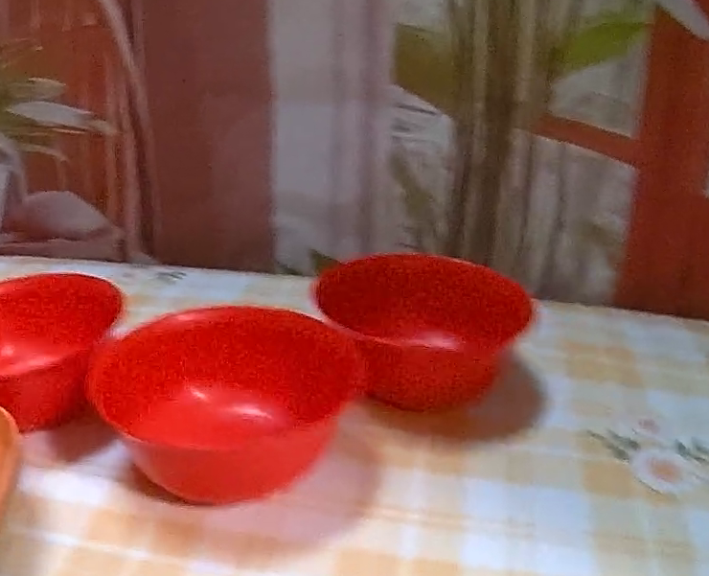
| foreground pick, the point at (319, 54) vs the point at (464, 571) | point at (464, 571) |
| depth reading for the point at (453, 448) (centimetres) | 34.3 |
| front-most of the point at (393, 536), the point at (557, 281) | point at (393, 536) |
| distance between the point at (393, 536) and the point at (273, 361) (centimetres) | 11.0 |
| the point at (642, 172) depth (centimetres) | 53.1 |
